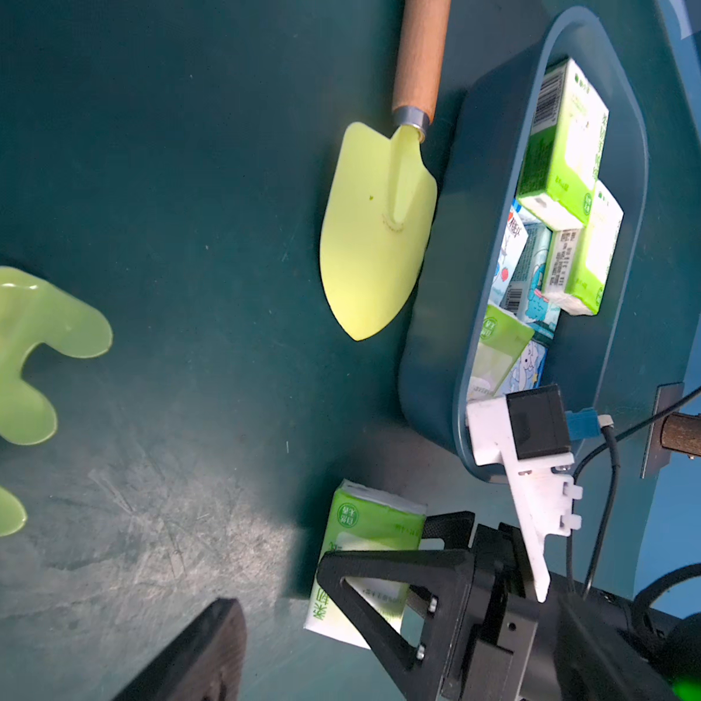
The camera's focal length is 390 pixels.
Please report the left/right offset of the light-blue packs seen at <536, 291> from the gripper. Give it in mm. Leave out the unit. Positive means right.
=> +101
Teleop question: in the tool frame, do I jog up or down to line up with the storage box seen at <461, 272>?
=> up
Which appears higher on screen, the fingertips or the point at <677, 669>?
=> the fingertips
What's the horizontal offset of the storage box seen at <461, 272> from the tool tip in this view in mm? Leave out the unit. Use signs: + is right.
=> +33
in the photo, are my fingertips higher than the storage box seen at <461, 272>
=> no
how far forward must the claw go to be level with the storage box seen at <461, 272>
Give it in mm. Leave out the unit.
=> 153
